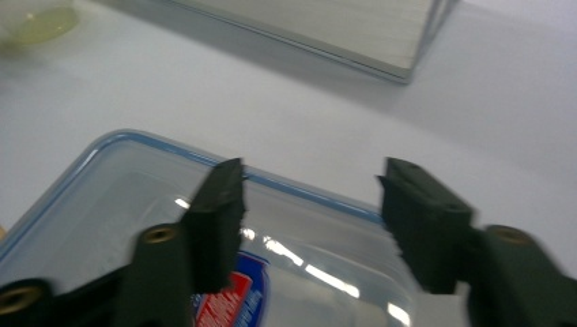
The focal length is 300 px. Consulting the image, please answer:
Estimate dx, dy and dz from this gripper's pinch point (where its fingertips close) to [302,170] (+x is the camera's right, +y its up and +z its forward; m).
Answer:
(0.002, 0.001, 0.105)

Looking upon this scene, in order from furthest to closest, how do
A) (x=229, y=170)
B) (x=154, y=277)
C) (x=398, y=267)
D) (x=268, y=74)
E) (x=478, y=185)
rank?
(x=268, y=74)
(x=478, y=185)
(x=398, y=267)
(x=229, y=170)
(x=154, y=277)

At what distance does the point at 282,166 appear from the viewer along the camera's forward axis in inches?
8.68

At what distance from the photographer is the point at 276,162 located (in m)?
0.223

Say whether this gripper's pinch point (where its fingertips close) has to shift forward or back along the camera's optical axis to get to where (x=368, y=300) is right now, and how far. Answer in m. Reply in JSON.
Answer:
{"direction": "forward", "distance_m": 0.055}

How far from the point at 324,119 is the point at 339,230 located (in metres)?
0.095

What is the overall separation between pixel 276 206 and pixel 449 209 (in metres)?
0.141

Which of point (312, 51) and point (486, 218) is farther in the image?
point (312, 51)

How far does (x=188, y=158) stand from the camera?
0.231 meters

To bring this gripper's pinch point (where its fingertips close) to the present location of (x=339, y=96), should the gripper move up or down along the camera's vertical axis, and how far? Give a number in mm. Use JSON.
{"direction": "up", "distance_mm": 64}

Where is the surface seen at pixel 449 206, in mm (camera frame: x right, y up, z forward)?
(39, -11, 72)

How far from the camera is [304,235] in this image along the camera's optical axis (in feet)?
0.625

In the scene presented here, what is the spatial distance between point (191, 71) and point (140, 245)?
257 mm

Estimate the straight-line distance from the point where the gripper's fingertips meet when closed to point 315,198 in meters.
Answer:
0.094

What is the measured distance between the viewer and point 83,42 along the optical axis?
32.7cm

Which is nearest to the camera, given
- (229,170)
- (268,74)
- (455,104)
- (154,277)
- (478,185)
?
(154,277)

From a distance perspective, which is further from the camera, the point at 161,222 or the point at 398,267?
the point at 161,222

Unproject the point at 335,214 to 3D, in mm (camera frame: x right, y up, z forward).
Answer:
(32, -34, 197)

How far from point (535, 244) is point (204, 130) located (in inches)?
8.83

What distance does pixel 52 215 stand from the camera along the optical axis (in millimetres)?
211

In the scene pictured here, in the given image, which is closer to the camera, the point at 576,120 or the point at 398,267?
the point at 398,267

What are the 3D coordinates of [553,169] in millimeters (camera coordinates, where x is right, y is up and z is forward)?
(184, -5, 204)

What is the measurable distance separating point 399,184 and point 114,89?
0.288 meters

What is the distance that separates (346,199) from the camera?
0.202 metres

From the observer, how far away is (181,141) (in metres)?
0.241

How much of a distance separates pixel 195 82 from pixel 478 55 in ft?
0.862

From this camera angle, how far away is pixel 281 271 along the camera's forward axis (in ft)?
0.586
